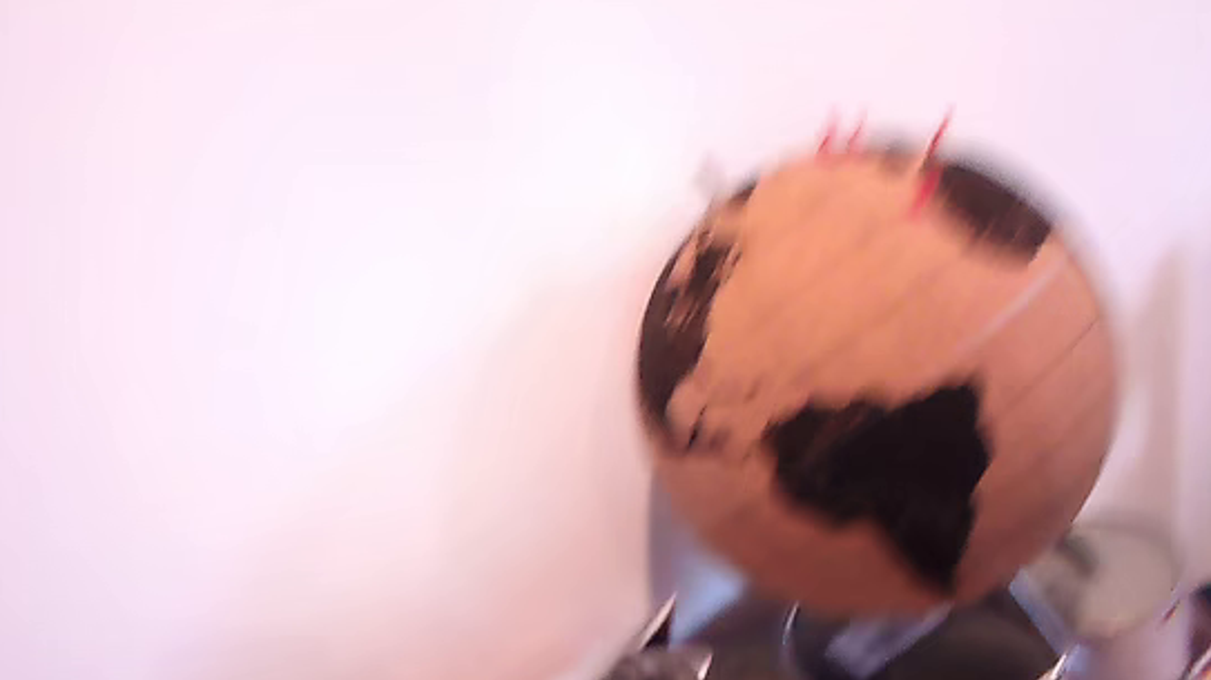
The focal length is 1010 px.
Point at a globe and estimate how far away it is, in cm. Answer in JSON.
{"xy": [879, 380], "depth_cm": 42.6}
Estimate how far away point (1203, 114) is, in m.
0.789
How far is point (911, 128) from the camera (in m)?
0.673
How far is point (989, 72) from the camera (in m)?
0.688
